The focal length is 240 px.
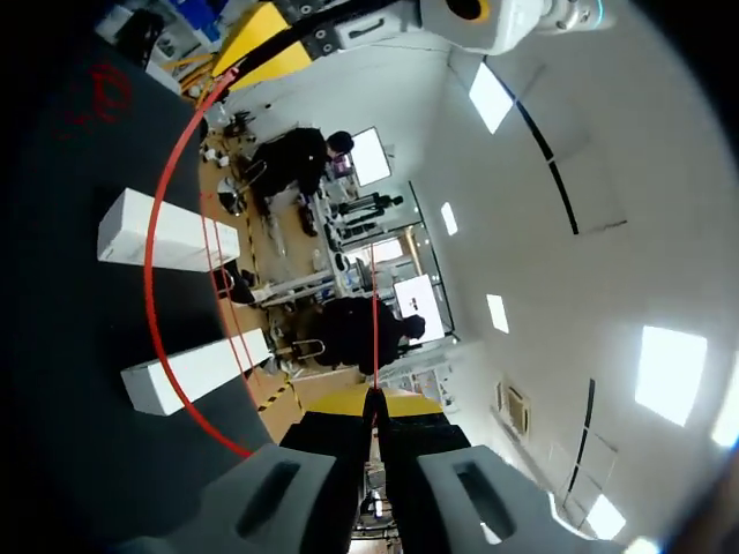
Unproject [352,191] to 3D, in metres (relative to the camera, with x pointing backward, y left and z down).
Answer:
(-4.968, 0.491, -1.966)

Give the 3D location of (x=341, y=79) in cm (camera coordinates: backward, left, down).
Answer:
(-202.6, 39.0, -230.8)

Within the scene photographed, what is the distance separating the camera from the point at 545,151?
4.515 ft

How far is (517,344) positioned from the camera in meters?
2.949

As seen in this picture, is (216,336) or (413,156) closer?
(216,336)

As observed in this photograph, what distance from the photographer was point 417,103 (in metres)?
2.811

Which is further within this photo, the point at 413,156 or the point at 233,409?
the point at 413,156

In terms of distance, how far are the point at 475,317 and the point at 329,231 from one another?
385.4cm

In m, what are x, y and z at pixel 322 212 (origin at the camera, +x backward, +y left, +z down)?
(-1.914, 0.434, -0.571)

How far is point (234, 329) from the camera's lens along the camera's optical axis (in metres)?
1.509

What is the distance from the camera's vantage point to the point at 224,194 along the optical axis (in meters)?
1.706

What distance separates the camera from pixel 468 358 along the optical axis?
14.855 ft

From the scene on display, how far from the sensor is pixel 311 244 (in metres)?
3.992

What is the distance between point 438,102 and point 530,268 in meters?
2.728

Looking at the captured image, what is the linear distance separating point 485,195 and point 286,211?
2.768 meters

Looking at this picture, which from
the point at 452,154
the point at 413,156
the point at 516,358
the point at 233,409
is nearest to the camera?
the point at 233,409

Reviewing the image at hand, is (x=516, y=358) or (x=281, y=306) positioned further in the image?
(x=516, y=358)

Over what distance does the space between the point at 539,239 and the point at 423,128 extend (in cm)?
288.9

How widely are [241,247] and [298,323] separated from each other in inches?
34.38

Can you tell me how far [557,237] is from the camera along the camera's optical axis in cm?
166.7

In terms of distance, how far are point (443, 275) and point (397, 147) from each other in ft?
10.117

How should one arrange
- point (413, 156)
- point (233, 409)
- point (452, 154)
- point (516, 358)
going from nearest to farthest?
point (233, 409), point (516, 358), point (452, 154), point (413, 156)

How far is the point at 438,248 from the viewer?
17.934 feet
